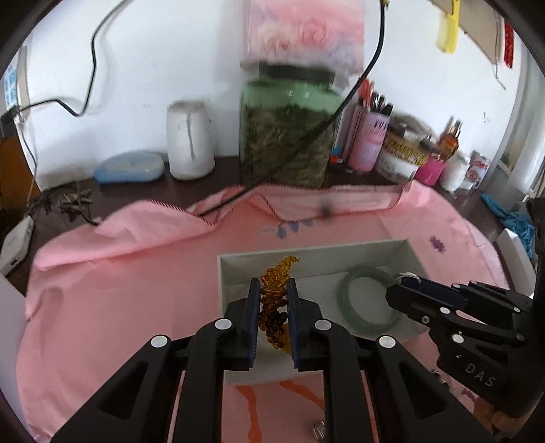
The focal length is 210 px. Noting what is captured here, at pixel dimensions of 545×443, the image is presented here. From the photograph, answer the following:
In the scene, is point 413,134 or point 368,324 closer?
point 368,324

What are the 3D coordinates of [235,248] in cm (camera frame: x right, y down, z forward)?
(-3.9, 1.7, 21.4)

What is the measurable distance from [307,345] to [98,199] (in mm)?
372

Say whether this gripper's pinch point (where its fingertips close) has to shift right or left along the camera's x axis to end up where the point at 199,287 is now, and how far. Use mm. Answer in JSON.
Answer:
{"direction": "left", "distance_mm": 68}

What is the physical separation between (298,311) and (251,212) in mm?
173

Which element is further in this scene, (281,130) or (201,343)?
(281,130)

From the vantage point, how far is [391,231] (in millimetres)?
252

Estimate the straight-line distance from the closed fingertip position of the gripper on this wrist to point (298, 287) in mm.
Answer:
65

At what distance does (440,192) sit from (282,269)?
46.6cm

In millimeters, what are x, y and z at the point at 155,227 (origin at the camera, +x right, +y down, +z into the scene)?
(-116, -4, 184)

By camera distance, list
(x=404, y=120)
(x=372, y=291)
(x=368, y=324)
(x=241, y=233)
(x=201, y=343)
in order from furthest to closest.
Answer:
(x=404, y=120), (x=241, y=233), (x=372, y=291), (x=368, y=324), (x=201, y=343)

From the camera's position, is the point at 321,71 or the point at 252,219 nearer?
the point at 321,71

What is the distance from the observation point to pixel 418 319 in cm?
10.1

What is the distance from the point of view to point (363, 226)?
0.25 meters

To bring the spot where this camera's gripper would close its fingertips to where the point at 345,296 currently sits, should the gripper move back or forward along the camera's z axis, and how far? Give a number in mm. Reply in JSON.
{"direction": "forward", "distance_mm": 47}

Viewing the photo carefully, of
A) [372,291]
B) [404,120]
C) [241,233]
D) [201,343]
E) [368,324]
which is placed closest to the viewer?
[201,343]

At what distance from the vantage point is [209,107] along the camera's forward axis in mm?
281

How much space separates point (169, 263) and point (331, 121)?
0.741ft

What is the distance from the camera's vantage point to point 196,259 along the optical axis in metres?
0.20

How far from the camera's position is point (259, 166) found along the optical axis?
237 millimetres

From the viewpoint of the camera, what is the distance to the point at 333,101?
19.0 cm

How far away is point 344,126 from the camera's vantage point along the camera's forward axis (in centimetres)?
34.1

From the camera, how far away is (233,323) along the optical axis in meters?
0.08

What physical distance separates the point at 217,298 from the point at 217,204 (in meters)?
0.09

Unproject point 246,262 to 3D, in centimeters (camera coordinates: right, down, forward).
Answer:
(-2.1, 2.4, 16.2)

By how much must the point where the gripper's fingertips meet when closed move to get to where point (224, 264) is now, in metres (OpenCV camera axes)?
(-0.037, -0.009, 0.029)

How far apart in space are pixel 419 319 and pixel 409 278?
0.04m
